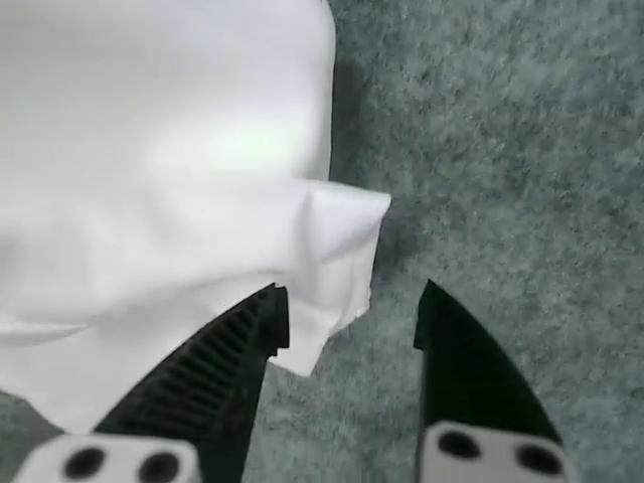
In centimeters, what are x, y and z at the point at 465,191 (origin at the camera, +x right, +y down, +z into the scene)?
(5.4, -1.6, 16.5)

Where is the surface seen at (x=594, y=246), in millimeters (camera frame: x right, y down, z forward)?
(103, 4, 170)

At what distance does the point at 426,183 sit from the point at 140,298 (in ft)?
0.351

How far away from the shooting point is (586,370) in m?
0.187

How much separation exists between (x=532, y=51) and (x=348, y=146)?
0.067m

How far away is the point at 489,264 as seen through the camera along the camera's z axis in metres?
0.174

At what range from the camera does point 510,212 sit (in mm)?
167

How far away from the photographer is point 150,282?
0.151 metres

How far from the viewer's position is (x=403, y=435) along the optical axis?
201mm

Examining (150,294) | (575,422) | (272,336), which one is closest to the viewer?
(272,336)

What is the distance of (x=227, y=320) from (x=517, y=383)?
0.067 meters

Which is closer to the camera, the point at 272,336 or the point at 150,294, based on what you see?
the point at 272,336

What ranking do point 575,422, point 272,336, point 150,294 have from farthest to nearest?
point 575,422 > point 150,294 > point 272,336

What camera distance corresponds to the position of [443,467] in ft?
0.228

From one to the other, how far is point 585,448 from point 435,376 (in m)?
0.156

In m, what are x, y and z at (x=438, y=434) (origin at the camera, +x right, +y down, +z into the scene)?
(0.020, 0.033, 0.076)

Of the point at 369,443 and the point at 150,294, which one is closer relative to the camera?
the point at 150,294

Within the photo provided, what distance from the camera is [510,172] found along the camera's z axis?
163 mm

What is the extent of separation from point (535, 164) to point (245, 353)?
0.399 ft

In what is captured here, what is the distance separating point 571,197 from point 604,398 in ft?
0.298

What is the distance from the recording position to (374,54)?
0.152m

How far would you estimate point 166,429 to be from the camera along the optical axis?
8.1cm
